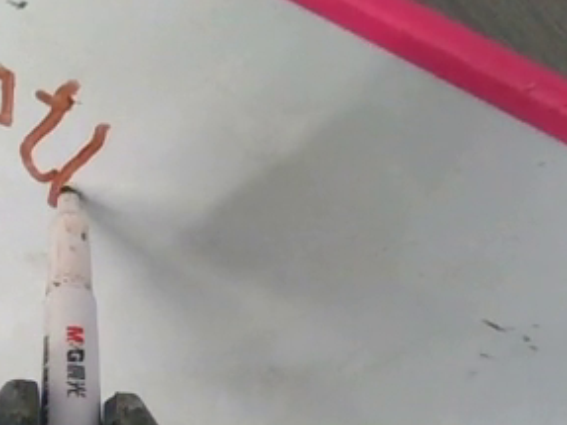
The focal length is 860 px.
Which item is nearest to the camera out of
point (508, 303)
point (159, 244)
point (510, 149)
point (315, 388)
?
point (510, 149)

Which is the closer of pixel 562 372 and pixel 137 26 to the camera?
pixel 137 26

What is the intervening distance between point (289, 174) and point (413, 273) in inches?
1.15

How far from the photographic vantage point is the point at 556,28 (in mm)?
359

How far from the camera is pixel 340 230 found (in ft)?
0.52

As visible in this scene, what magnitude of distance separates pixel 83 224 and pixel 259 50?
53 mm

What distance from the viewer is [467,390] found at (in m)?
0.18

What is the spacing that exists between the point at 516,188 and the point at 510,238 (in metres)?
0.01

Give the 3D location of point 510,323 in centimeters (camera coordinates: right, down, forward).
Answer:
(3.9, 2.0, 16.2)

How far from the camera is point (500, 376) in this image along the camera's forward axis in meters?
0.17

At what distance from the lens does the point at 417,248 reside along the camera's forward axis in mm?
156

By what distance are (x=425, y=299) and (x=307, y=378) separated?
0.04 metres

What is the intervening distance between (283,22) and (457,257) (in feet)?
0.17

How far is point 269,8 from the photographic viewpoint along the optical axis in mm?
131

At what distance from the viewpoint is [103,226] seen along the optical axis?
7.13 inches

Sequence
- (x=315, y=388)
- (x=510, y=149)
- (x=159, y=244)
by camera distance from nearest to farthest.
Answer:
(x=510, y=149)
(x=159, y=244)
(x=315, y=388)

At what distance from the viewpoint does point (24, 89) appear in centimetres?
15.9

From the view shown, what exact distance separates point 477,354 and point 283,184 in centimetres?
5.1

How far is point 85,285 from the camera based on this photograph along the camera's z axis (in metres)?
0.15

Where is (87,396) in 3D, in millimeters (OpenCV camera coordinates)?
(-30, 28, 127)

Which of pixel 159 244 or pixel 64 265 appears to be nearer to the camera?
pixel 64 265

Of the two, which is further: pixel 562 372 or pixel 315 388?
pixel 315 388

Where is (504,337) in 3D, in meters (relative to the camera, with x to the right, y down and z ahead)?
(0.039, 0.023, 0.166)
